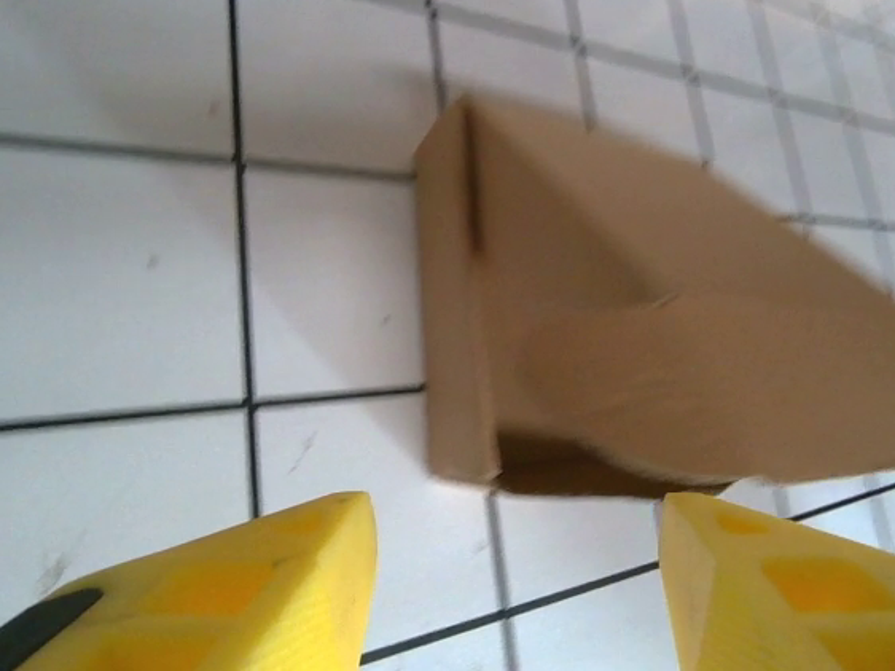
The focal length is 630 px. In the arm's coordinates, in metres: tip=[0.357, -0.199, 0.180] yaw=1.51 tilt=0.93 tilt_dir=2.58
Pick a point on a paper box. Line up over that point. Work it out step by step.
Paper box: pixel (637, 345)
Spot straight below the gripper: (262, 506)
Error right in the image ~ 0.053 m
Error up in the image ~ 0.039 m
Image right, in the arm's axes = (cos(yaw), sin(yaw)) = (cos(1.51), sin(1.51)) = (0.061, 0.998)
Image up, in the arm's axes = (-sin(yaw), cos(yaw)) = (-0.998, 0.061)
Move = error right * image right + error up * image up = 0.053 * (0.061, 0.998) + 0.039 * (-0.998, 0.061) = (-0.036, 0.055) m
Target = tip + move = (0.357, -0.199) + (-0.036, 0.055) = (0.321, -0.144) m
Distance to move = sqrt((-0.036)**2 + 0.055**2) = 0.066 m
Lined up before moving (within 0.02 m)? 0.066 >= 0.02, so no
